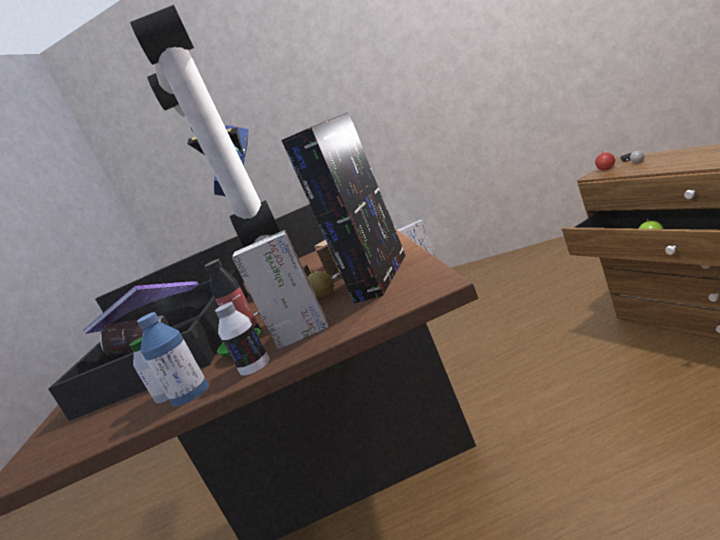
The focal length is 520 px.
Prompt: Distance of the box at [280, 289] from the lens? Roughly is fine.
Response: 34 inches

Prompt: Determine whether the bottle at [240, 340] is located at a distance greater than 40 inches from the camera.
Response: No

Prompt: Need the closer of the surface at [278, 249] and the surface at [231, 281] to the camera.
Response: The surface at [278, 249]

